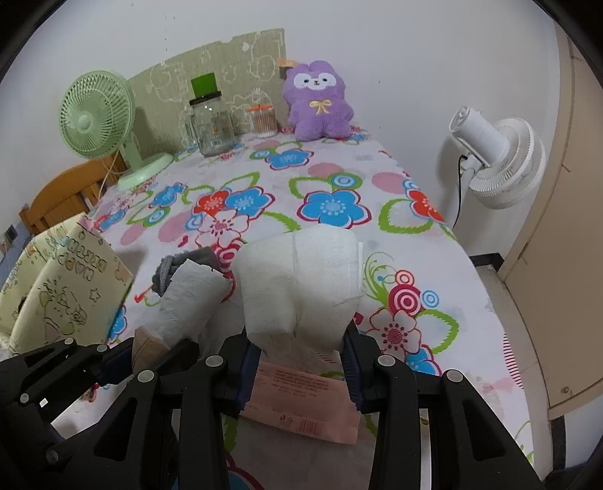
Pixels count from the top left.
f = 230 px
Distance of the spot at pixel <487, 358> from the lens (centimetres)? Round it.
12 cm.

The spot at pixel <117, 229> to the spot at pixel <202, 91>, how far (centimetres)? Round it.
32 cm.

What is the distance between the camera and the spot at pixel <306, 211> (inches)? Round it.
10 in.

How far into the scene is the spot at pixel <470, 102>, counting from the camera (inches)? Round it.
17 in.

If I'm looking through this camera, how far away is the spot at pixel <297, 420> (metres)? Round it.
0.11 m.

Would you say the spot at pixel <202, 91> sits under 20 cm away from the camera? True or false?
False.

